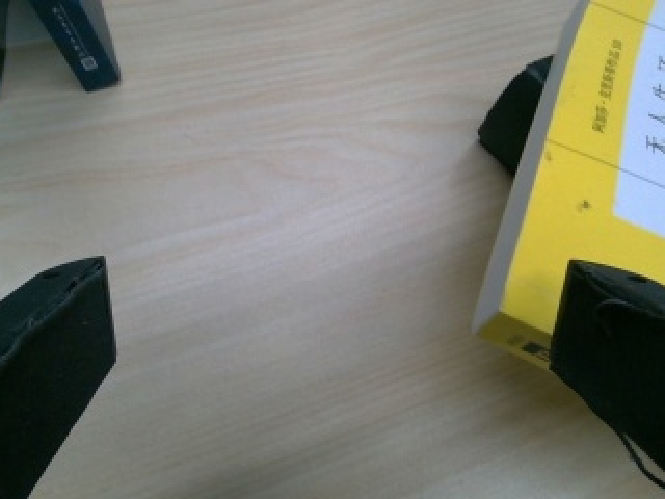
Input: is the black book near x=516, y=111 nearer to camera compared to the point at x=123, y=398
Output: Nope.
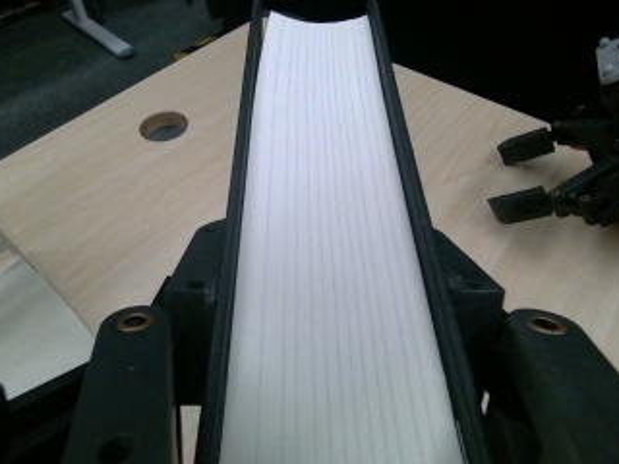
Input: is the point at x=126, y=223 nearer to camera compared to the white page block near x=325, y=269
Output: Nope.
